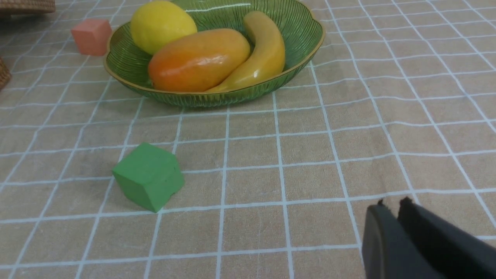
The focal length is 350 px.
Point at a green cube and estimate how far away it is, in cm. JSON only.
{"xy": [147, 176], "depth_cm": 25.5}
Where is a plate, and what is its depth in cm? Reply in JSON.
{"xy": [306, 26], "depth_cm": 42.3}
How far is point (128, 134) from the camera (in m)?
0.343
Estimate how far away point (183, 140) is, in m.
0.329
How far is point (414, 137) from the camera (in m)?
0.305
